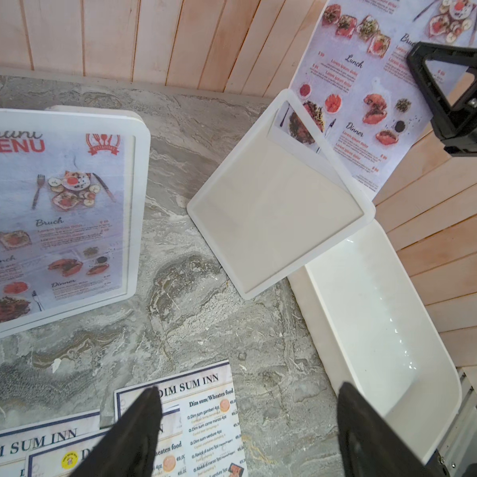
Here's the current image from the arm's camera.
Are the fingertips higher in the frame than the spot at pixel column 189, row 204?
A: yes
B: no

B

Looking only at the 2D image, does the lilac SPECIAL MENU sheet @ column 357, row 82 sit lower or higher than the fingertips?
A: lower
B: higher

B

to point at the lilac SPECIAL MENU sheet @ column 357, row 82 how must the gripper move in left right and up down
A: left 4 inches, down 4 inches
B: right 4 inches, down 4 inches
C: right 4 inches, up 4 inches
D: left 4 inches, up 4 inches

C

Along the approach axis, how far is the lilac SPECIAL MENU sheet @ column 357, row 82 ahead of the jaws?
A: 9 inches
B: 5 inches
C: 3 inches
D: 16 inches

A

